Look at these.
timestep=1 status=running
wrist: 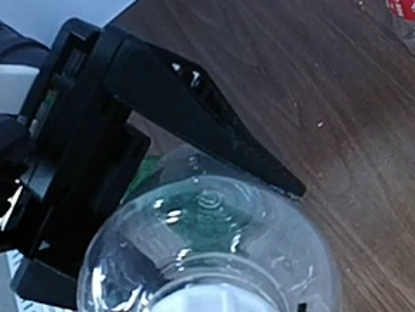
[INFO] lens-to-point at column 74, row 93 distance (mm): 166
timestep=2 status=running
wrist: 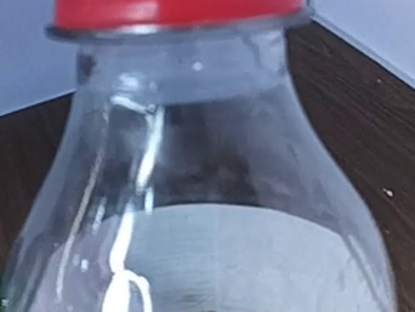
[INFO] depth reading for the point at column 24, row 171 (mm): 545
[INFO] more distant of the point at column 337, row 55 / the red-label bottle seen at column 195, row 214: point at column 337, row 55
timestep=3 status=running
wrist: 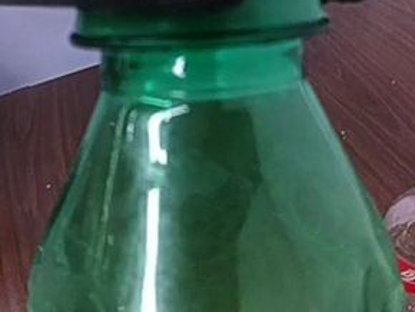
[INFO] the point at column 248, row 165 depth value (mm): 56
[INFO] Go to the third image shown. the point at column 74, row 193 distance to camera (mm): 65
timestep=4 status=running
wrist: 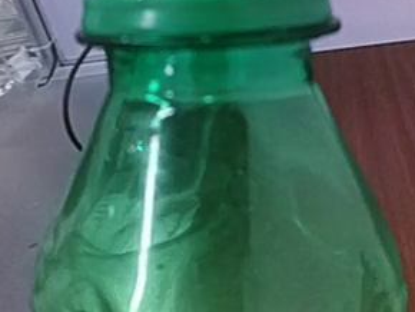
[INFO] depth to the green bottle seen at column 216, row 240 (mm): 55
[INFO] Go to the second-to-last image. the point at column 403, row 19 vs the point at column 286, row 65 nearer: point at column 286, row 65
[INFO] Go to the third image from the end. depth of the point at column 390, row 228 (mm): 473
